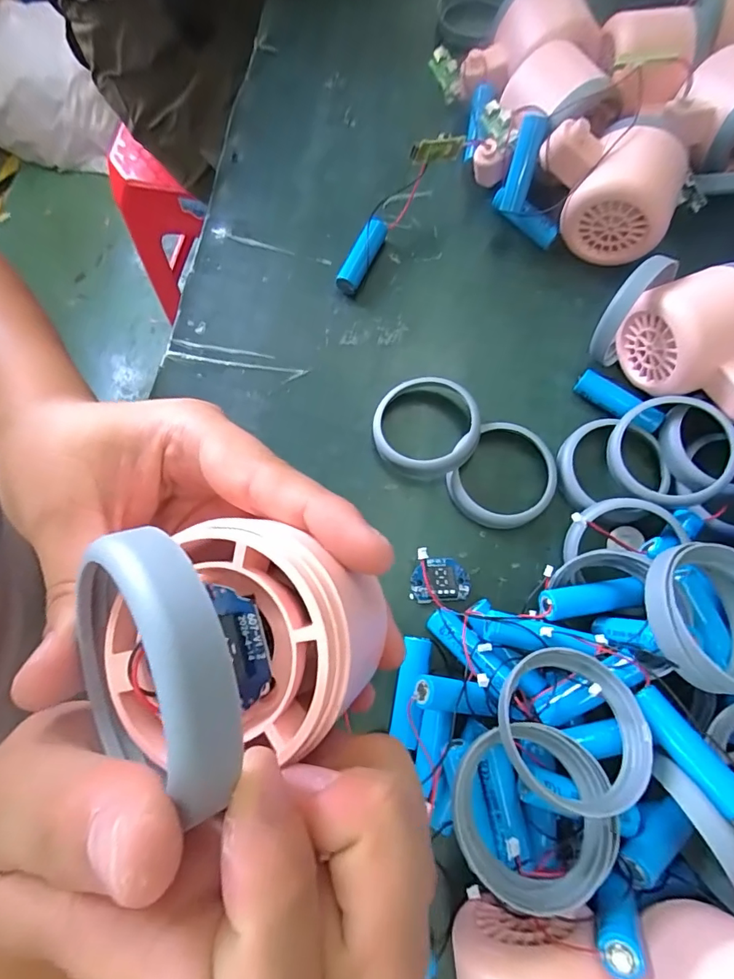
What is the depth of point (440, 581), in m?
0.247
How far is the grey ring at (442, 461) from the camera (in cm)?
26.4
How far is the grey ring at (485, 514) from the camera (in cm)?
26.4
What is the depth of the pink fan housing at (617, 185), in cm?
28.5
